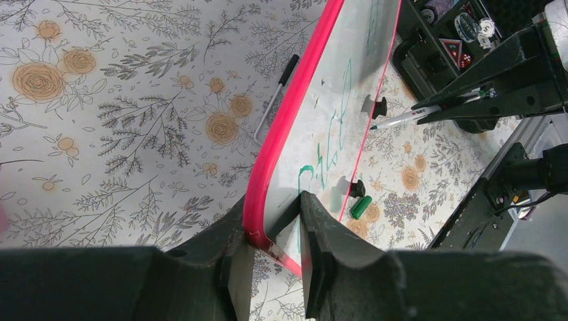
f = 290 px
the marker located at (x=418, y=114) lateral displacement relative to the gripper:
137mm right.
forward gap from fingertips along the approach axis to the marker located at (x=418, y=114):
143mm.
